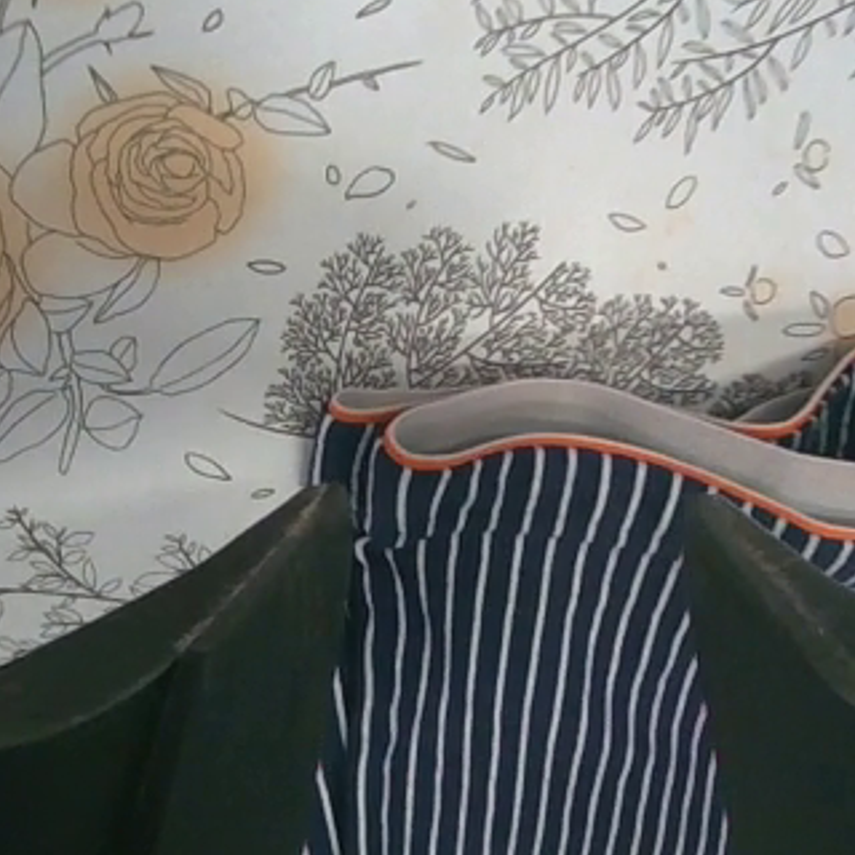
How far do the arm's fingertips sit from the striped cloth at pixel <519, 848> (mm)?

121 mm

